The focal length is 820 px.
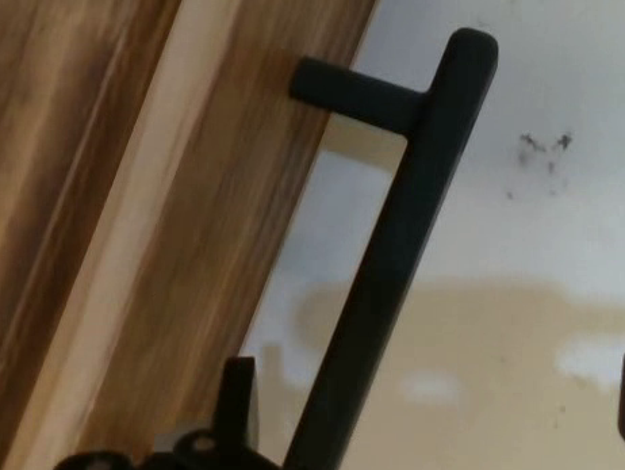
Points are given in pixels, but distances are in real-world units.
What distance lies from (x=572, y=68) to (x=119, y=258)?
184 millimetres

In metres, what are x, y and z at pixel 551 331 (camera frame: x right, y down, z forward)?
(0.083, 0.034, 0.291)

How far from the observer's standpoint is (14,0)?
196 millimetres

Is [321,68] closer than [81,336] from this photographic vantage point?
No

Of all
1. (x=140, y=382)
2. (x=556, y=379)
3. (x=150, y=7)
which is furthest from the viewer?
(x=556, y=379)

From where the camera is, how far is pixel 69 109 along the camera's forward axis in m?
0.191

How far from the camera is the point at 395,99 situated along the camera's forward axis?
0.246 metres

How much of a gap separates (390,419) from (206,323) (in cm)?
8.2

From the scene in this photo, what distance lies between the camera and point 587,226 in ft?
0.956

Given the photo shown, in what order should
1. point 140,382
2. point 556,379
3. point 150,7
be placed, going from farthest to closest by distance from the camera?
point 556,379
point 140,382
point 150,7

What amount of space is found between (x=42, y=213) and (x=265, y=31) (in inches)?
3.07

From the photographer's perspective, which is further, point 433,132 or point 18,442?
point 433,132

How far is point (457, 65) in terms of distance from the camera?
0.239 m

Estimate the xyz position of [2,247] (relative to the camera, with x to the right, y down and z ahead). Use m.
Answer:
(-0.074, 0.003, 0.194)

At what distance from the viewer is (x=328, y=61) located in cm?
28.4

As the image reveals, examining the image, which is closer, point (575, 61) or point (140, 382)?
point (140, 382)

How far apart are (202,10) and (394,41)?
5.33 inches

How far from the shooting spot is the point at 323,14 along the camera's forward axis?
0.264 meters

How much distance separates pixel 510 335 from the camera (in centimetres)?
29.4

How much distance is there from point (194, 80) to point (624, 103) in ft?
0.547

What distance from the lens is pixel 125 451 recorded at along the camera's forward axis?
23.6cm

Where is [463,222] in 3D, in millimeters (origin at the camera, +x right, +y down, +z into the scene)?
(55, -4, 303)

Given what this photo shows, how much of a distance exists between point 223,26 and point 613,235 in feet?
0.531
